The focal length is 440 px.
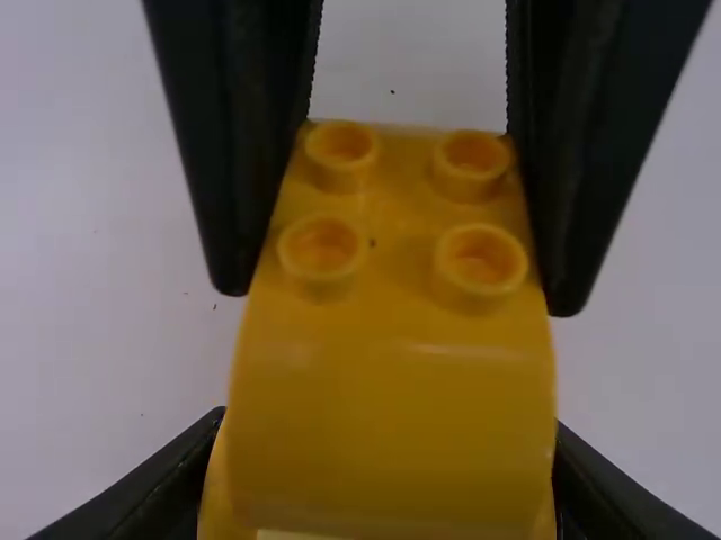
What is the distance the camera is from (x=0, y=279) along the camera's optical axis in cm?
12.0

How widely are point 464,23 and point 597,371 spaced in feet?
0.451

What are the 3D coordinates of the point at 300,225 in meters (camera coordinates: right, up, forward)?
(-0.008, 0.005, 0.050)

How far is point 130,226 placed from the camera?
0.419 ft

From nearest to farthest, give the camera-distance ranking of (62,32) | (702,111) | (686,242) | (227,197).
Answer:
(227,197), (686,242), (702,111), (62,32)

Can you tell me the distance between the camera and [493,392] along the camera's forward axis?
0.047 m

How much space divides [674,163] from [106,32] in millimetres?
208

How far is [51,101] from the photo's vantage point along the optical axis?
5.95 inches

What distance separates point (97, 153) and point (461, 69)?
0.127m

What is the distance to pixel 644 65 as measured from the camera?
3.7 centimetres

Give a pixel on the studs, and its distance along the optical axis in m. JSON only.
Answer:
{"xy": [481, 261], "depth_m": 0.050}

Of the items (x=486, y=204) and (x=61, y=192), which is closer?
(x=486, y=204)

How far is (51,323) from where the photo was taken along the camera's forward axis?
114mm

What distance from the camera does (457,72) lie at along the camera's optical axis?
0.156 m

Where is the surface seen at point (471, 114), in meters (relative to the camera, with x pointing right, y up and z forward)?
(0.034, 0.054, 0.147)

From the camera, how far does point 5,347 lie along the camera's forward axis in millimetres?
112

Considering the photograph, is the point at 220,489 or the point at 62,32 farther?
the point at 62,32

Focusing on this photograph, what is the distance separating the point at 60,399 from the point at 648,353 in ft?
0.478
